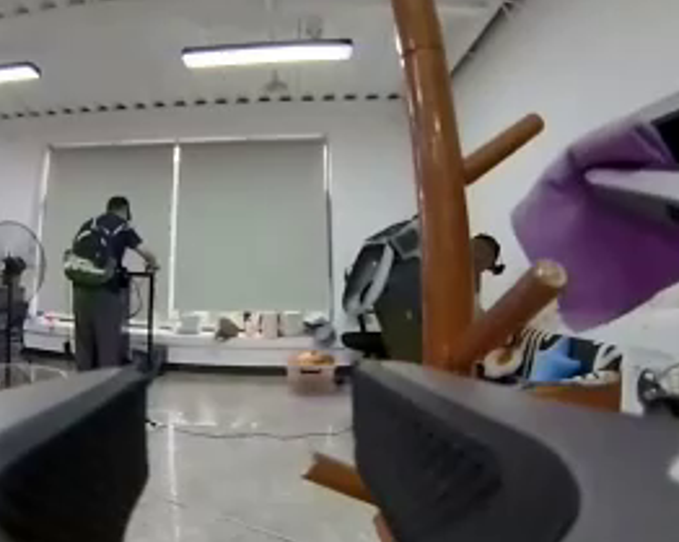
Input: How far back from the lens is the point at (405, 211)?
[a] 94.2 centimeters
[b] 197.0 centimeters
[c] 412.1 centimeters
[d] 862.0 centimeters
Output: c
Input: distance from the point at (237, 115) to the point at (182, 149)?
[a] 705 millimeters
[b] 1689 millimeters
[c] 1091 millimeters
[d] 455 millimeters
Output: a
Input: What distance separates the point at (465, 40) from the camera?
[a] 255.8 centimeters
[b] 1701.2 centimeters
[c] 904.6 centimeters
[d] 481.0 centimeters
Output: a
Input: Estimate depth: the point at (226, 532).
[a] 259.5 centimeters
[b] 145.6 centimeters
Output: b
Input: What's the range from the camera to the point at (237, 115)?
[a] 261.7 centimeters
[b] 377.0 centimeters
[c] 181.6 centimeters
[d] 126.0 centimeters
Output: b
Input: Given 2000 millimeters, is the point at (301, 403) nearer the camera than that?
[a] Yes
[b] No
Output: b
